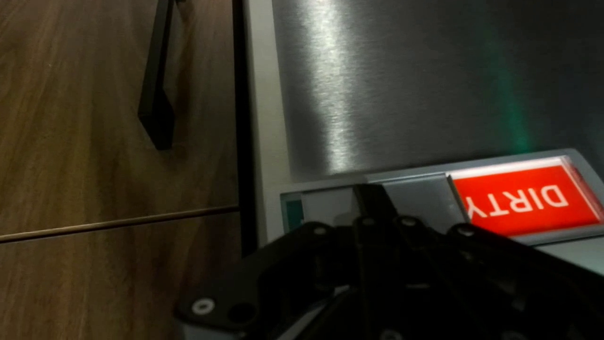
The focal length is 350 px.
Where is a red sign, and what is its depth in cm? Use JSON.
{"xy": [531, 201], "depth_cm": 18.0}
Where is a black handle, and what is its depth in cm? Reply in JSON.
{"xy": [156, 112], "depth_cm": 22.1}
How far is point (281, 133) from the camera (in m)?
0.213
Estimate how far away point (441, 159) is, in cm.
20.0
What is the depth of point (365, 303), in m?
0.079
